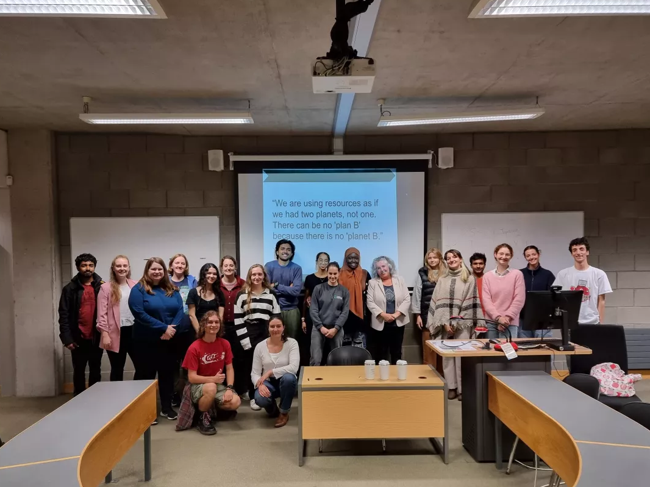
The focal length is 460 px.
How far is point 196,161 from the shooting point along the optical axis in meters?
5.39

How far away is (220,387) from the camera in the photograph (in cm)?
390

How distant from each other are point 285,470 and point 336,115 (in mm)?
3272

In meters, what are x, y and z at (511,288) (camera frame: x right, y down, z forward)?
(1.72, 0.42, 4.27)

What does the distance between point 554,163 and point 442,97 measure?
2.10m

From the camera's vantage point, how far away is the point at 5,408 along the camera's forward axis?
4.64 metres

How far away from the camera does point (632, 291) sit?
5.50 meters

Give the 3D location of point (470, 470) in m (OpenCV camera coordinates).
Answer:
(0.98, 1.53, 3.09)

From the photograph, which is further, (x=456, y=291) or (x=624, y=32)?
(x=456, y=291)

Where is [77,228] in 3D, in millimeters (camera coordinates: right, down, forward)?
(-2801, -164, 5228)

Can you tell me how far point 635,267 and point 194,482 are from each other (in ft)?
17.6

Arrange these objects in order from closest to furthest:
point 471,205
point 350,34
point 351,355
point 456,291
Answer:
point 350,34, point 351,355, point 456,291, point 471,205

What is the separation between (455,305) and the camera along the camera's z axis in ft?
14.8

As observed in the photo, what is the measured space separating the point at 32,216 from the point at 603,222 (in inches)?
258

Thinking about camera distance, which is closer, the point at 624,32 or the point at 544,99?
the point at 624,32

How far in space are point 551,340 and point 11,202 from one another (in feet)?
18.0

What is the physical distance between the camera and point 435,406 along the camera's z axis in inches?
123

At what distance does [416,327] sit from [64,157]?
4.47 metres

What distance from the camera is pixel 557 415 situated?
2.31 meters

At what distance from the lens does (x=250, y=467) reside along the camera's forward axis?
3187 mm

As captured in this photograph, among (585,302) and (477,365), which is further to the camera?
(585,302)

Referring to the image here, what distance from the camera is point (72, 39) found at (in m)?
2.93

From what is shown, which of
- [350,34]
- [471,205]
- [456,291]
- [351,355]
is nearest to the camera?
[350,34]
